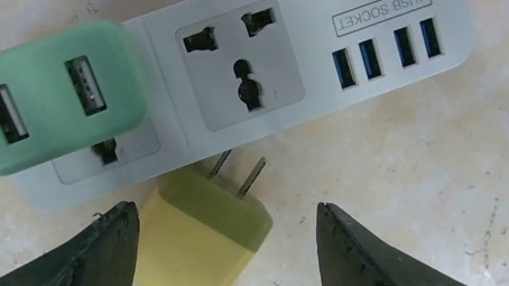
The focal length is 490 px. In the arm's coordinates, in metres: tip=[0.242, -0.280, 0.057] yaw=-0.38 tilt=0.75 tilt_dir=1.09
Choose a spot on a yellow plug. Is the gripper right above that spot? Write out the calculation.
Yellow plug: at (203, 238)
Where the gripper would land: (222, 205)
Gap right in the image ≈ -0.007 m
Gap up in the image ≈ -0.012 m
Image right, in the arm's axes = (cos(yaw), sin(yaw)) = (cos(-0.38), sin(-0.38)) = (0.929, -0.371)
Image up, in the arm's axes = (-sin(yaw), cos(yaw)) = (0.371, 0.929)
Move = gap right × image right + gap up × image up = -0.007 × (0.929, -0.371) + (-0.012) × (0.371, 0.929) = (-0.011, -0.009) m
New position = tip + move = (0.242, -0.280) + (-0.011, -0.009) = (0.231, -0.289) m
Distance to move = √((-0.011)² + (-0.009)²) = 0.014 m
Lined up (within 0.02 m)? 0.014 < 0.02, so yes
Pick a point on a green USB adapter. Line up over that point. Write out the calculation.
Green USB adapter: at (46, 99)
Where the gripper would land: (222, 205)
Gap right in the image ≈ -0.042 m
Gap up in the image ≈ 0.036 m
Image right, in the arm's axes = (cos(yaw), sin(yaw)) = (cos(-0.38), sin(-0.38)) = (0.929, -0.371)
Image up, in the arm's axes = (-sin(yaw), cos(yaw)) = (0.371, 0.929)
Move = gap right × image right + gap up × image up = -0.042 × (0.929, -0.371) + 0.036 × (0.371, 0.929) = (-0.026, 0.049) m
New position = tip + move = (0.242, -0.280) + (-0.026, 0.049) = (0.216, -0.231) m
Distance to move = √((-0.026)² + 0.049²) = 0.055 m
Lined up to begin with (within 0.02 m)? 0.055 ≥ 0.02, so no
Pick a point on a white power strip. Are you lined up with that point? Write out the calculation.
White power strip: at (371, 9)
Where the gripper would land: (222, 205)
Gap right in the image ≈ 0.047 m
Gap up in the image ≈ 0.064 m
Image right, in the arm's axes = (cos(yaw), sin(yaw)) = (cos(-0.38), sin(-0.38)) = (0.929, -0.371)
Image up, in the arm's axes = (-sin(yaw), cos(yaw)) = (0.371, 0.929)
Move = gap right × image right + gap up × image up = 0.047 × (0.929, -0.371) + 0.064 × (0.371, 0.929) = (0.067, 0.042) m
New position = tip + move = (0.242, -0.280) + (0.067, 0.042) = (0.309, -0.238) m
Distance to move = √(0.067² + 0.042²) = 0.079 m
Lined up (within 0.02 m)? 0.079 ≥ 0.02, so no
